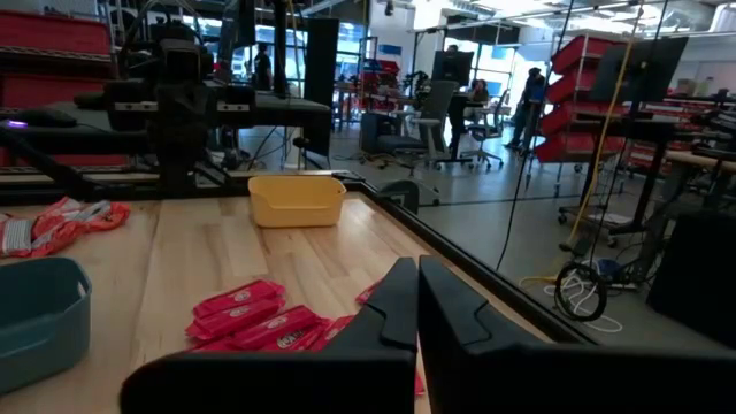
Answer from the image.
Q1. Tell me the sideways offset of the teal bin @ (44,283) relative to the end effector. [m] Number only. Count right as positive.
A1. -0.305

Q2. Needed: the hand-frame displacement taking the fingertips to the red candy packet @ (261,289). [m] Number only. Use signs: + is right and up and forward.
A2. (-0.130, -0.169, 0.255)

Q3. in the cam frame, jaws up or down toward the teal bin @ (44,283)
A3. down

Q4. Need depth of the teal bin @ (44,283) from the camera. [m] Number only.
A4. 0.334

